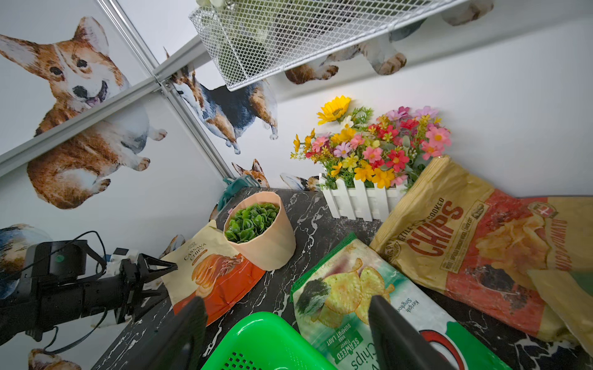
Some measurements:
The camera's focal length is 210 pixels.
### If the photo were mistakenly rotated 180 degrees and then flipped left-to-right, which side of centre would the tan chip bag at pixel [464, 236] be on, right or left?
Right.

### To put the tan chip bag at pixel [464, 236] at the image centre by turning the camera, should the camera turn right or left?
Right.

